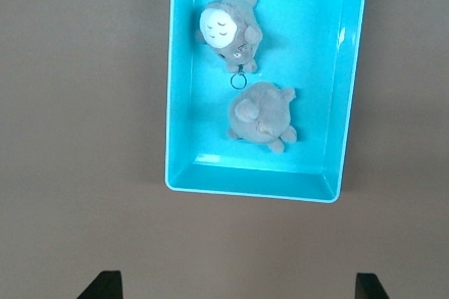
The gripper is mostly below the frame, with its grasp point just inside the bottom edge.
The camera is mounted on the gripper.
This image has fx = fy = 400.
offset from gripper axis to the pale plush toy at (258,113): Right: 0.3 centimetres and up: 7.3 centimetres.
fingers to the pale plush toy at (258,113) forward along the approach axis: 38.5 centimetres.
